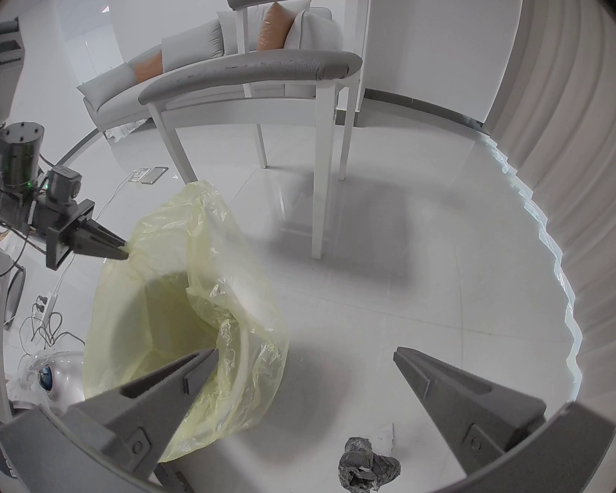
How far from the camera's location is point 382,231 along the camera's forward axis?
58.7 cm

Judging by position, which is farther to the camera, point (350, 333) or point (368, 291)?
point (368, 291)

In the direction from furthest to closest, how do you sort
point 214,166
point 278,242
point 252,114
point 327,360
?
point 214,166, point 278,242, point 327,360, point 252,114

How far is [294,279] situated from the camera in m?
0.500

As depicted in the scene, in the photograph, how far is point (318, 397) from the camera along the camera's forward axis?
0.341 m

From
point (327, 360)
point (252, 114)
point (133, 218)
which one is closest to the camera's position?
point (252, 114)

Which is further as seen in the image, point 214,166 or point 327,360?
point 214,166

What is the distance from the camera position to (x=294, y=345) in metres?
0.408

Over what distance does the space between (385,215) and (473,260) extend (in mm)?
341

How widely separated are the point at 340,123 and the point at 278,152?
488 millimetres

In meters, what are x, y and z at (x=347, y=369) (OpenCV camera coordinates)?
(0.089, 0.270, 0.374)

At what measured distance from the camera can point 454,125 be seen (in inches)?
49.33

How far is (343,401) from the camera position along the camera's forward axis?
335 millimetres

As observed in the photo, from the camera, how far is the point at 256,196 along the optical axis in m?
0.685

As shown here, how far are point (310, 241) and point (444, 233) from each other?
1.520 ft

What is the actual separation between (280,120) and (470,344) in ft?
2.152

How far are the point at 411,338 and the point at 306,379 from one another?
0.875 ft

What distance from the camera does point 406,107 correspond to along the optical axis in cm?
135.8

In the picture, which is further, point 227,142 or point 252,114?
point 227,142

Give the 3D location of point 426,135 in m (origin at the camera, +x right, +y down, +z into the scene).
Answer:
(0.767, -0.725, 1.042)

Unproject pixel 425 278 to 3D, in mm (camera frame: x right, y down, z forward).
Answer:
(334, 88, 494)

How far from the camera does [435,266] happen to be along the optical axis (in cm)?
51.4

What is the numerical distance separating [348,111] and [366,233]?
0.381 meters
